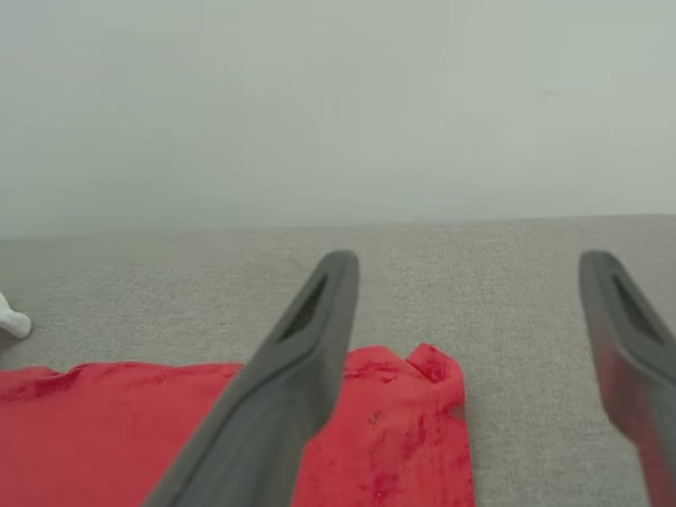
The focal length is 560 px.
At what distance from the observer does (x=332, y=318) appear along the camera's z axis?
9.2 cm

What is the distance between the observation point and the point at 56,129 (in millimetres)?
686

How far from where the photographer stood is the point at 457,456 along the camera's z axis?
244 millimetres

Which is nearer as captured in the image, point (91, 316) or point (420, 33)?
point (91, 316)

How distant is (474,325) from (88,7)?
0.52 m

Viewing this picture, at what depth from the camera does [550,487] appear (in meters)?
0.24

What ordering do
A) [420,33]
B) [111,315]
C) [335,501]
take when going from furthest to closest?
[420,33]
[111,315]
[335,501]

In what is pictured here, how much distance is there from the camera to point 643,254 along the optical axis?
1.251 feet

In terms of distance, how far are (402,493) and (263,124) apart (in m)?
0.48

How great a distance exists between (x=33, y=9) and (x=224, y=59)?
19.5 cm

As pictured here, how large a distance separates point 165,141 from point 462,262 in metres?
0.40

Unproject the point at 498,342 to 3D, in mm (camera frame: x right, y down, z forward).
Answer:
(94, 53, 319)

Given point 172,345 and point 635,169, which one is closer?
point 172,345

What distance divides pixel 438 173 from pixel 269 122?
192 mm

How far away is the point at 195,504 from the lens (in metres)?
0.07

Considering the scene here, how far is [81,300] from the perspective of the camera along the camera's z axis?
1.434 feet

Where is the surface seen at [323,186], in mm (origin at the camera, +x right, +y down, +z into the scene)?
(-15, -78, 658)

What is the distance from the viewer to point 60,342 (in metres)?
0.39

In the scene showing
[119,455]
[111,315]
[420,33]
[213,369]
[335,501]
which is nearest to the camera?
[335,501]

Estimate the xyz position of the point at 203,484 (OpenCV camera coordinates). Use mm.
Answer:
(-15, 26, 68)

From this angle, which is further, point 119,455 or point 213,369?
point 213,369

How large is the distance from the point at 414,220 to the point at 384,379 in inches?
15.48

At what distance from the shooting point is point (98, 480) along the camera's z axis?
0.929 feet
